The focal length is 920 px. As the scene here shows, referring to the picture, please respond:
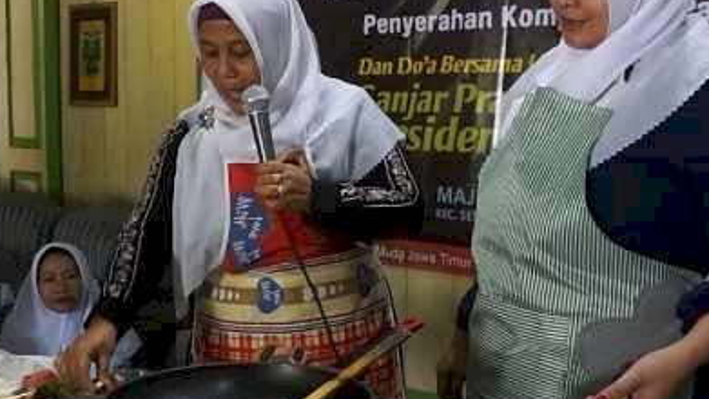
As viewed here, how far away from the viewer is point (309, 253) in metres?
1.37

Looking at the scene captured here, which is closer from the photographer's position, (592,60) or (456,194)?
(592,60)

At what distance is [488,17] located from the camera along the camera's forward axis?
2341mm

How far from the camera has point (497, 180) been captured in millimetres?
1137

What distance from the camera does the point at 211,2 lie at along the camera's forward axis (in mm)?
1372

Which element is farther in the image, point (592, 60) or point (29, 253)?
point (29, 253)

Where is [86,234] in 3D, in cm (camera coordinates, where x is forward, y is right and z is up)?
(327, -94, -13)

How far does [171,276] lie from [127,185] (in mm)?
2255

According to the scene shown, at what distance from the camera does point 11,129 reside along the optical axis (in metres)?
4.09

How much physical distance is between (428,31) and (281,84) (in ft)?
3.61

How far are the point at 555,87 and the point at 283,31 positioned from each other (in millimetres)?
499

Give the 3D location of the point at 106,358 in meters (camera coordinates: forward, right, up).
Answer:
(1.30, -0.35, -0.22)

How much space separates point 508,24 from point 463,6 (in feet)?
0.46

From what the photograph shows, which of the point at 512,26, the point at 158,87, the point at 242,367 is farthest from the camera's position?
the point at 158,87

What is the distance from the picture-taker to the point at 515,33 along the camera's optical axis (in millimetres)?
2301

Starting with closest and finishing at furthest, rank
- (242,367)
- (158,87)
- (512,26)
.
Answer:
(242,367) < (512,26) < (158,87)

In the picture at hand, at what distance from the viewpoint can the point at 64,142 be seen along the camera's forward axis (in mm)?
3821

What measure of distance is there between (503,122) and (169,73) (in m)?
2.31

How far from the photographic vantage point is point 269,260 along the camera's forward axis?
1.36 meters

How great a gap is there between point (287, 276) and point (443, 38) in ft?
4.08

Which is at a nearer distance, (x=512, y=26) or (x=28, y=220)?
(x=512, y=26)

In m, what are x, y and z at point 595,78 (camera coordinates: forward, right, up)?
(1.04, 0.27, 0.14)

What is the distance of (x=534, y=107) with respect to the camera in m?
1.10
